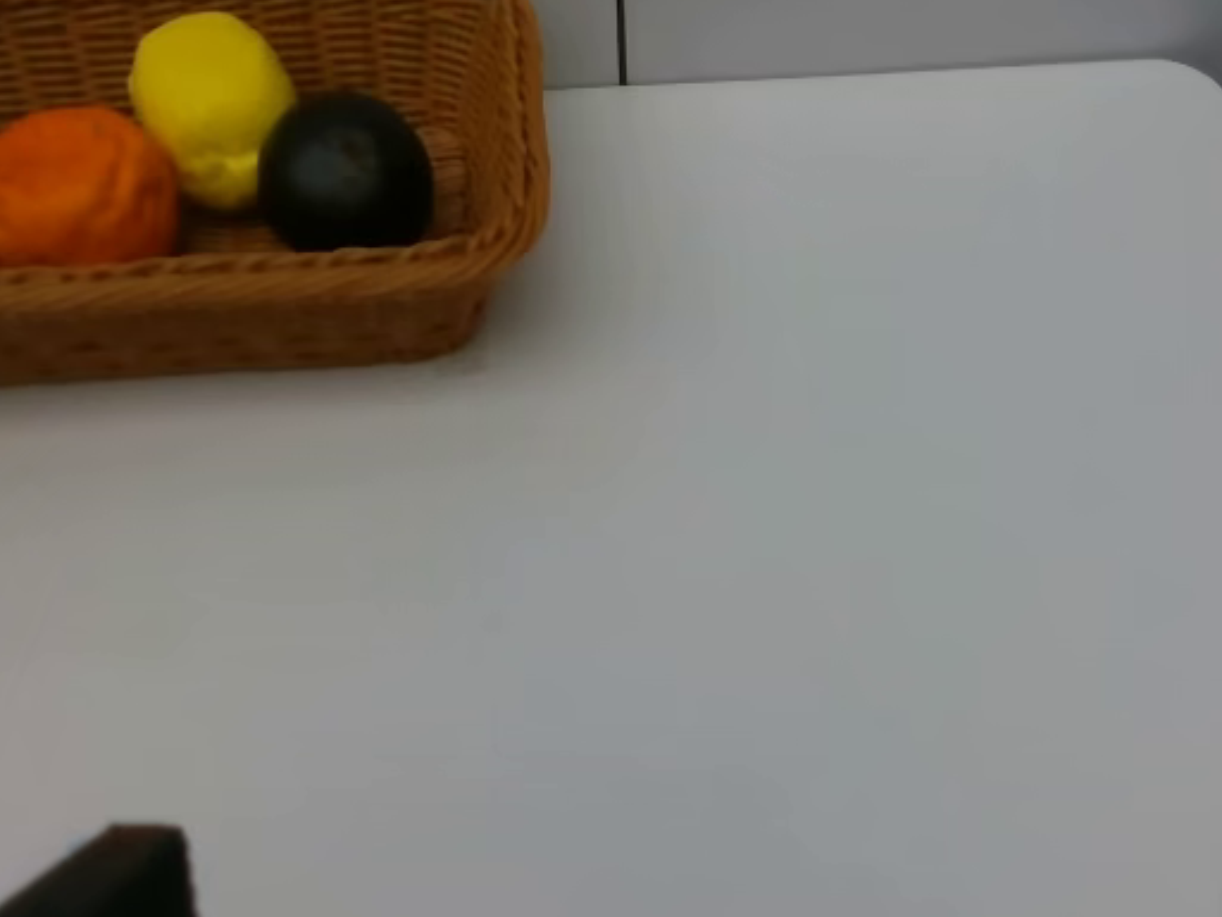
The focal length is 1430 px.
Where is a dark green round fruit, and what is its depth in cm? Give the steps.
Position in the image: (346, 172)
Edge pixels: (260, 172), (429, 172)
Size in the image = 429 - 260 = 169 px
Real size: about 6.0 cm
Depth = focal length * real size / size in the image = 1430 * 6.0 / 169 = 50.8 cm
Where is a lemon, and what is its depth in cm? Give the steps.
Position in the image: (213, 89)
Edge pixels: (166, 24), (256, 162)
Size in the image = sqrt((256 - 166)^2 + (162 - 24)^2) = 165 px
Real size: about 6.4 cm
Depth = focal length * real size / size in the image = 1430 * 6.4 / 165 = 55.5 cm
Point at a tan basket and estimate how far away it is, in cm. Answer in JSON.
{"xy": [441, 41], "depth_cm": 60.1}
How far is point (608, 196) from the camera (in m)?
0.601
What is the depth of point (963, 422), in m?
0.511
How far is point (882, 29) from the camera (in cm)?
64.5
